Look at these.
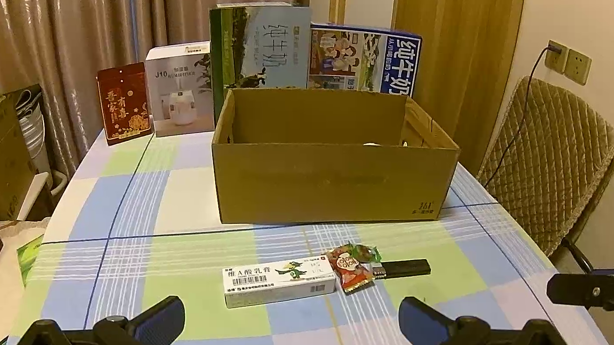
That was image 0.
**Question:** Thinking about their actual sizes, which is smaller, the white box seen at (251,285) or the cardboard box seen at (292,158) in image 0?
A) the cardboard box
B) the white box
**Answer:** B) the white box

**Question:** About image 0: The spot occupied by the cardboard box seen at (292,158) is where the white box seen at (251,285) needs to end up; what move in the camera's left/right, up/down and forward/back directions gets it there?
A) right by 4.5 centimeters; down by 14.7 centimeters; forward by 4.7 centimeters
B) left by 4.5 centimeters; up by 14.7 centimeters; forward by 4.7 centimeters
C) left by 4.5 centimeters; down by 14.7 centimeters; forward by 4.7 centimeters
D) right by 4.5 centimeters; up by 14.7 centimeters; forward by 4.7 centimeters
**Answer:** D) right by 4.5 centimeters; up by 14.7 centimeters; forward by 4.7 centimeters

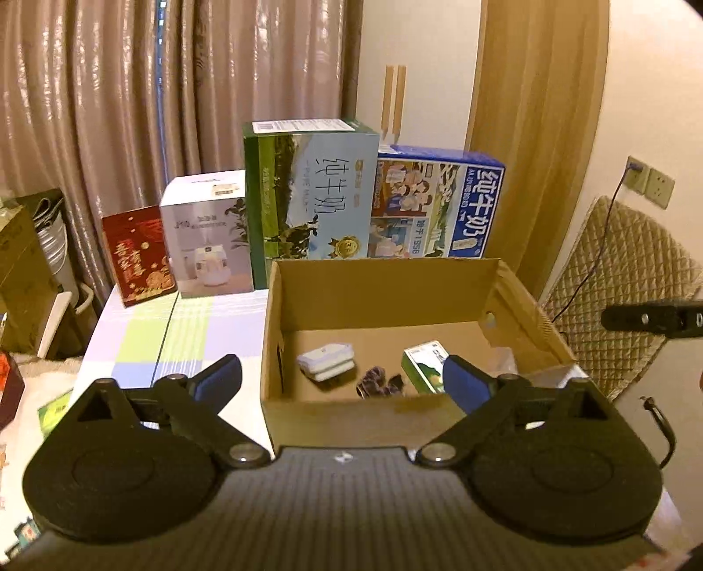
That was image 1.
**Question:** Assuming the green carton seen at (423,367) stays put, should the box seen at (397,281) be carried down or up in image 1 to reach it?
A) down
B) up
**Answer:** A) down

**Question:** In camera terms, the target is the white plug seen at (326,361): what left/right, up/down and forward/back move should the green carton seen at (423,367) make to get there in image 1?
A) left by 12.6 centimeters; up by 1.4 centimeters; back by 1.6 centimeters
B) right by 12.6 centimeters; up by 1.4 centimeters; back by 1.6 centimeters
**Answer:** A) left by 12.6 centimeters; up by 1.4 centimeters; back by 1.6 centimeters

